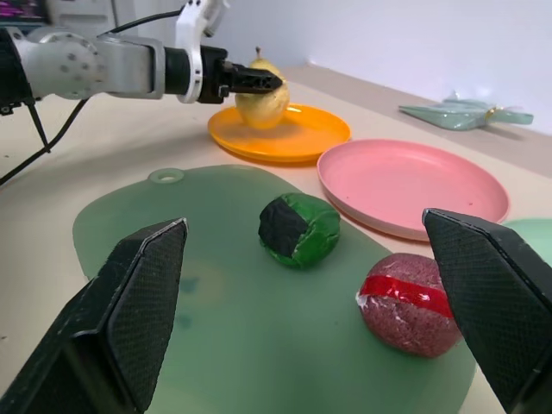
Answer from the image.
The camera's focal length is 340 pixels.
> Suppose scene points in front of the lens get negative z values. Which object's z is the maximum of the two, the pale yellow pear or the green ball?
the green ball
> Would the pale yellow pear need a longer hook than the green ball to pull it in to the camera?
yes
